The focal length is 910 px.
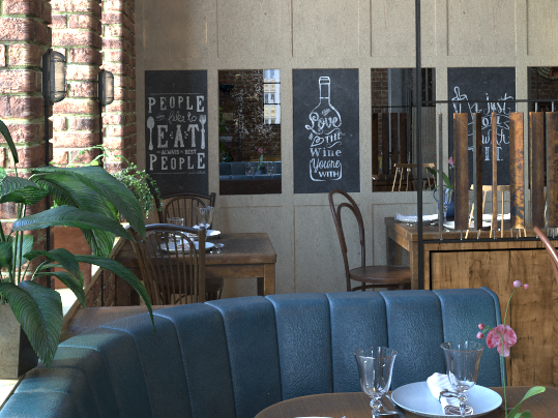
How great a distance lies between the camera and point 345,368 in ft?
9.07

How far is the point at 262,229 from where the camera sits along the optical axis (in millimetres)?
5631

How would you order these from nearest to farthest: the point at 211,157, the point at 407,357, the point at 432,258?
the point at 407,357 < the point at 432,258 < the point at 211,157

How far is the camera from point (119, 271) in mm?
2124

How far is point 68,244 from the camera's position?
3039 mm

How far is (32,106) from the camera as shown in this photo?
2.31m

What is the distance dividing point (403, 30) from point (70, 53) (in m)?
2.67

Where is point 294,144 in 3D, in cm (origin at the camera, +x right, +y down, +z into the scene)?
(10, -40, 559)

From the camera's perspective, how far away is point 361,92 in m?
5.58

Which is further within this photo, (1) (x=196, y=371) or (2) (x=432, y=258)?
(2) (x=432, y=258)

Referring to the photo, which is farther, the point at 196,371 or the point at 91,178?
the point at 196,371

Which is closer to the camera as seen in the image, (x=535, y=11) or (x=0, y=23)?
(x=0, y=23)

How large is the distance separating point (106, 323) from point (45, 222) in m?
0.81

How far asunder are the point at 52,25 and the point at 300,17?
2.34m

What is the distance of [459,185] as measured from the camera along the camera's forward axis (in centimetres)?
390

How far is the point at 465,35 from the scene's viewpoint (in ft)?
18.4

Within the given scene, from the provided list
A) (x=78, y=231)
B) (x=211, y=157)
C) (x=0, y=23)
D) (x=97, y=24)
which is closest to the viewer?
(x=0, y=23)

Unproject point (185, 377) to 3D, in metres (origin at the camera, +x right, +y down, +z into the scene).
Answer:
(-0.26, 0.46, 2.58)

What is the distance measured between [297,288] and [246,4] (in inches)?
69.6

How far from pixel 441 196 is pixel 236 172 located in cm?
196

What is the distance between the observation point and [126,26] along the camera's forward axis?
488cm

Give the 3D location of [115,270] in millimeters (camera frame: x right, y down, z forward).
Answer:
(-376, 140, 2129)

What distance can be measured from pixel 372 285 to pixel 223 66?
5.23 ft
